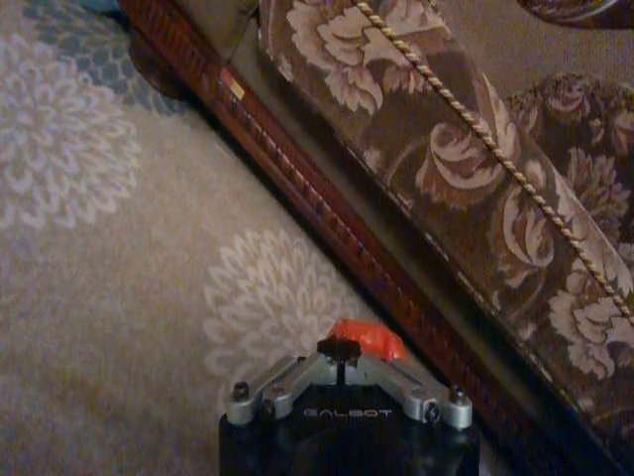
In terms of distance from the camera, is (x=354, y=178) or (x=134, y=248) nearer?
(x=134, y=248)

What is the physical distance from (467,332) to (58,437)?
76.6cm

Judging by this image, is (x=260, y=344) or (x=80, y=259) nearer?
(x=80, y=259)

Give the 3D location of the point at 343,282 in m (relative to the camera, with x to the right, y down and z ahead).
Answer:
(0.058, 0.082, 0.863)

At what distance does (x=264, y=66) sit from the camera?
2.121ft

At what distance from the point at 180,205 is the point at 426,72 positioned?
0.48 meters

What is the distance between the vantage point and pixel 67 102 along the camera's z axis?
0.57m

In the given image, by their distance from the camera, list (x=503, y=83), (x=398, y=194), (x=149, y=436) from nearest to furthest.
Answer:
(x=149, y=436) → (x=398, y=194) → (x=503, y=83)

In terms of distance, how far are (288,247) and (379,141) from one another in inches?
12.62

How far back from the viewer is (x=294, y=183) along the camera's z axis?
0.72 m

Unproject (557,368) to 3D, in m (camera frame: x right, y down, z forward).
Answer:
(0.467, 0.189, 0.634)

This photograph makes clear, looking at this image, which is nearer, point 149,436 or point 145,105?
point 149,436

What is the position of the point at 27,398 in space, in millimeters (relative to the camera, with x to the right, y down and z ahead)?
(-333, 133, 363)

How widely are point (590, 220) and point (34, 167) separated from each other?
96.8 centimetres

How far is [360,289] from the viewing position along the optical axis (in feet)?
2.94

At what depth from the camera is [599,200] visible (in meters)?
1.09

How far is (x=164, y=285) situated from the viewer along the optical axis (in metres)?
0.53

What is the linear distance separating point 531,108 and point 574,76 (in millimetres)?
164

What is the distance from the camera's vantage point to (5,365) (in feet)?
1.19

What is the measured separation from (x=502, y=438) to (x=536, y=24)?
3.749ft

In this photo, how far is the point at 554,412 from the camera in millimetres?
780

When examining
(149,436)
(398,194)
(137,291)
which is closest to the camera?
(149,436)

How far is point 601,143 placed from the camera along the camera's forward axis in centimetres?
105.7
